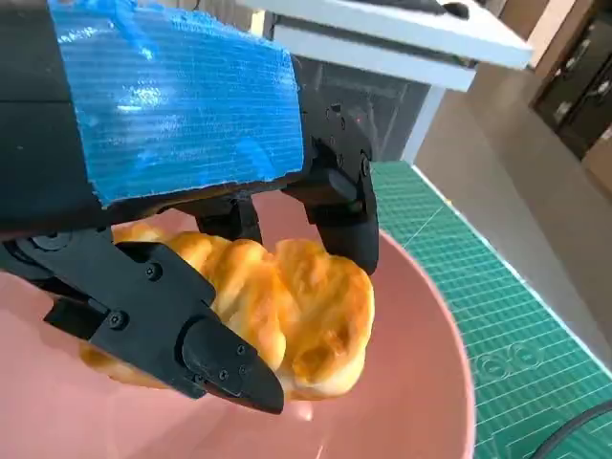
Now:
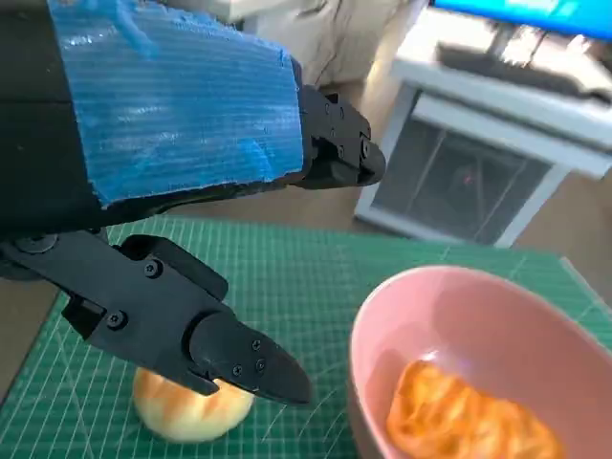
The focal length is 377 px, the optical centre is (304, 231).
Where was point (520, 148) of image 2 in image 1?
[388, 73]
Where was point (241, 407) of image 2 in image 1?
out of view
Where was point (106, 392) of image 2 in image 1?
out of view
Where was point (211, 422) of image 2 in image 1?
out of view
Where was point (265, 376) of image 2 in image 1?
on the gripper
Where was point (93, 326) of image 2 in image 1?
on the gripper
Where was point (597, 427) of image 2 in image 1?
[398, 342]
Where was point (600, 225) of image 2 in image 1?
[486, 149]
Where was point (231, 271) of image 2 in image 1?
out of view
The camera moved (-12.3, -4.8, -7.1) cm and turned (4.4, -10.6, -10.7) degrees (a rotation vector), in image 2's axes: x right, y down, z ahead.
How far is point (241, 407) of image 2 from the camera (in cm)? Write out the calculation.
Match in image 1: out of view, so can't triangulate
Estimated depth ≈ 24.0 cm
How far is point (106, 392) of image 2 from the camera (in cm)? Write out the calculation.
Match in image 1: out of view, so can't triangulate
Estimated depth ≈ 25.9 cm
